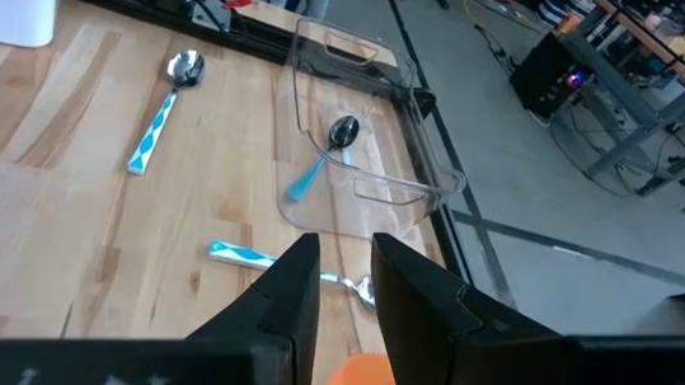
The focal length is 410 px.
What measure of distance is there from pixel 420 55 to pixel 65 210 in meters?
3.13

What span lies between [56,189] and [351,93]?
1.409 ft

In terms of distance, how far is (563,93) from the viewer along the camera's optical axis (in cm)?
324.0

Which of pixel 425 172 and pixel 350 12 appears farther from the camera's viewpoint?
pixel 350 12

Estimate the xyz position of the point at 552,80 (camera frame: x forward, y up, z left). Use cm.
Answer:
(320.0, 85.0, -158.2)

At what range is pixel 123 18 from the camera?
509mm

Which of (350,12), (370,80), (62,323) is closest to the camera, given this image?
(62,323)

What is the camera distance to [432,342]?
7.3 centimetres

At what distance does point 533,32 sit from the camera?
4.92 m

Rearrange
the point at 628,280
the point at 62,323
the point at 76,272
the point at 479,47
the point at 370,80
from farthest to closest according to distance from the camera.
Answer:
the point at 479,47, the point at 628,280, the point at 370,80, the point at 76,272, the point at 62,323

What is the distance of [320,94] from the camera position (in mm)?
599

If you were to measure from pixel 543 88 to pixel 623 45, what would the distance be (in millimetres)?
787

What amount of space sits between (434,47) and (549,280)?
2108mm

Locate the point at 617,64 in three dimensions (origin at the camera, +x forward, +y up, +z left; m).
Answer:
(3.359, 1.017, -2.163)

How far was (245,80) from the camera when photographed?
21.27 inches

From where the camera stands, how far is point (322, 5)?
76.00 inches

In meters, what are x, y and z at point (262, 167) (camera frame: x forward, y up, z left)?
(0.452, 0.028, 0.089)

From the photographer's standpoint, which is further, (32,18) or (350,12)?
(350,12)

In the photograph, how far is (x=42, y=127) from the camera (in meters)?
0.35

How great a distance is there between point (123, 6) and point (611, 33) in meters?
3.96

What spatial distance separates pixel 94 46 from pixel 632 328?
97.37 inches

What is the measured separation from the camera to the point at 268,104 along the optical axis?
0.53 m

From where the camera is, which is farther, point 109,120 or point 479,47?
point 479,47
